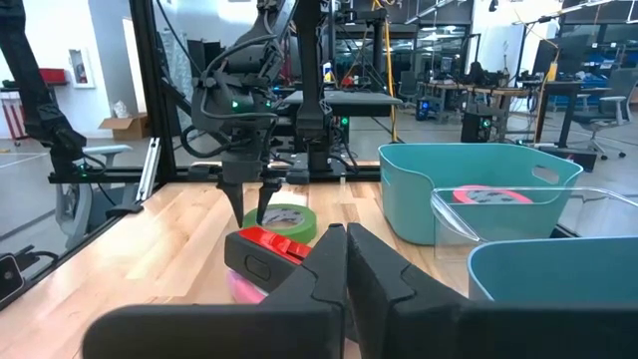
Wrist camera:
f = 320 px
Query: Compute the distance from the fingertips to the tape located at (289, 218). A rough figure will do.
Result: 414 mm
